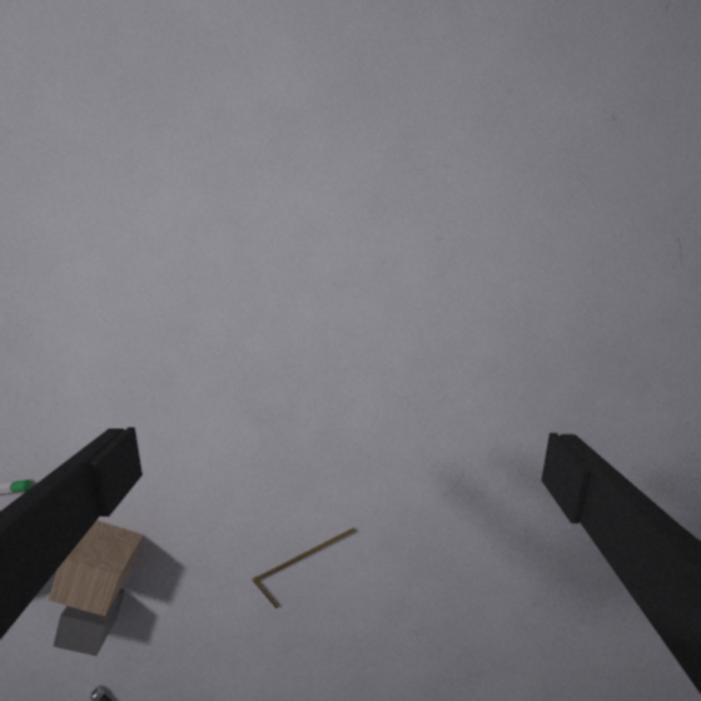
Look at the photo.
Q1. Give the horizontal offset in the image from the fingertips to the hex key at <293, 561>. Answer in meters. Answer in a sentence.
A1. Seen from the wrist camera, the hex key at <293, 561> is offset from the fingertips by 0.039 metres to the left.

Q2. Would you say the cube at <97, 568> is left or right of the gripper? Answer in a sentence.
A2. In the photo, the cube at <97, 568> is found to the left of the gripper.

Q3. Need the left-right offset of the cube at <85, 627> wrt the fingertips. Answer in meters. Answer in a sentence.
A3. To line the gripper up with the cube at <85, 627>, it needs to move 0.174 metres to the left.

